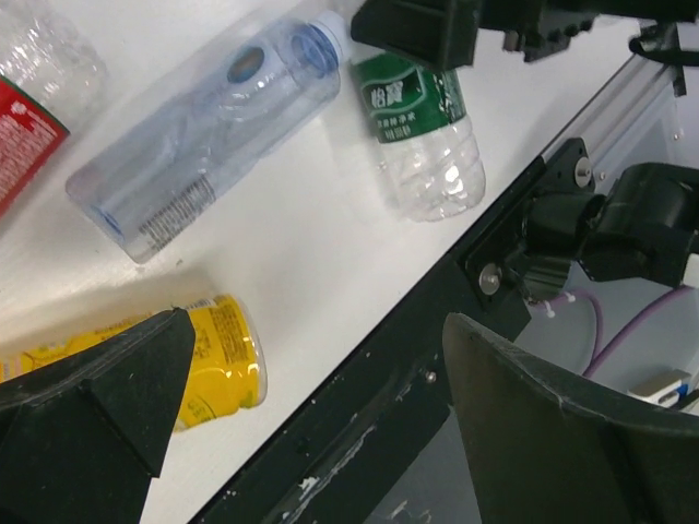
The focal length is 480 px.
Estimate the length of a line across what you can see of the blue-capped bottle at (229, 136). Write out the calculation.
Physical size: about 5.6 cm
Opposite edges: (192, 89), (252, 166)
Size in the image = sqrt((252 - 192)^2 + (166 - 89)^2) = 98 px
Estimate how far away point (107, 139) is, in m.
0.257
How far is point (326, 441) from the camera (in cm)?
37.8
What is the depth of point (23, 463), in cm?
7.0
